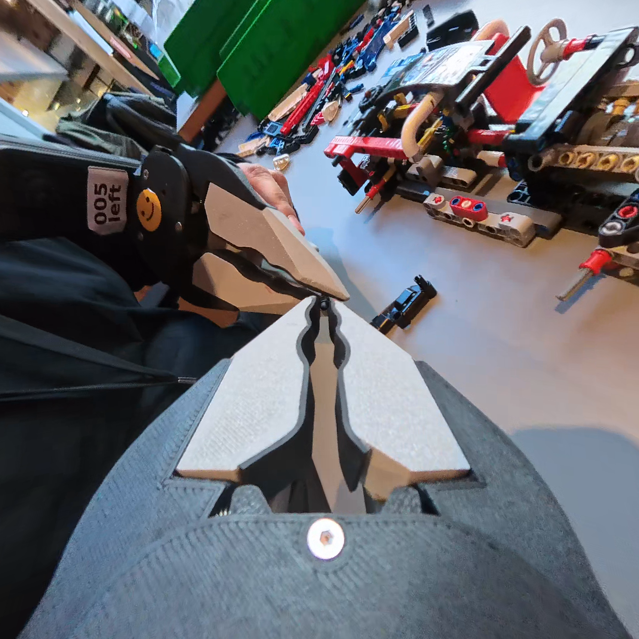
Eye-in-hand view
How far from the camera would you say the spot at pixel <595, 427> is?
[A] 59 mm
[B] 111 mm
B
How far is the spot at pixel <58, 379> away from the spot at pixel <531, 97>?
[A] 543 mm
[B] 241 mm
[C] 362 mm
[D] 816 mm
C
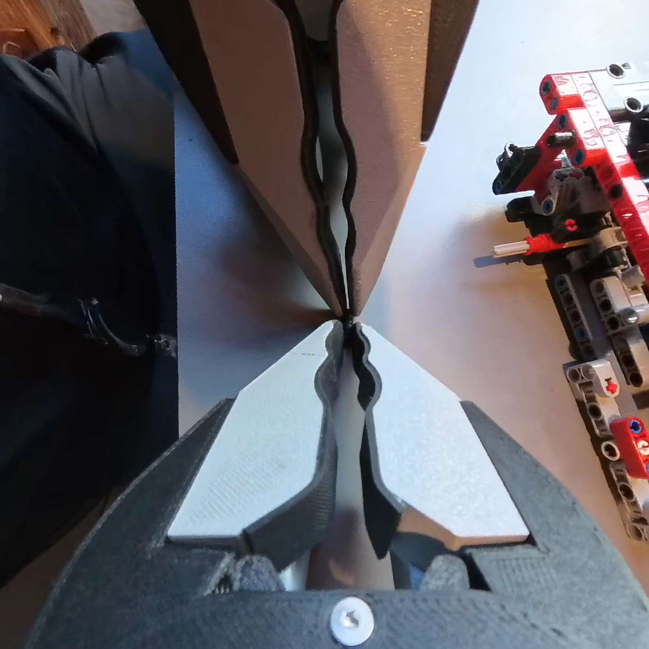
How far from the camera would you say the spot at pixel <76, 525> is?
[A] 134 mm
[B] 201 mm
[C] 301 mm
[D] 89 mm
B
How far is the spot at pixel <76, 525> away from the spot at pixel <625, 568>?
[A] 247 mm
[B] 158 mm
A
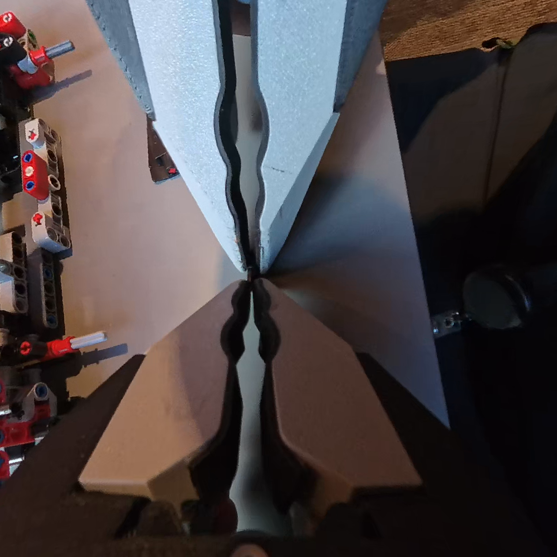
How far from the camera would you say the spot at pixel <455, 246> is?
[A] 410 mm
[B] 237 mm
[C] 79 mm
[D] 137 mm
B
How far is the spot at pixel <186, 164> away from the spot at pixel <220, 523>?
[A] 68 mm
[B] 132 mm
B
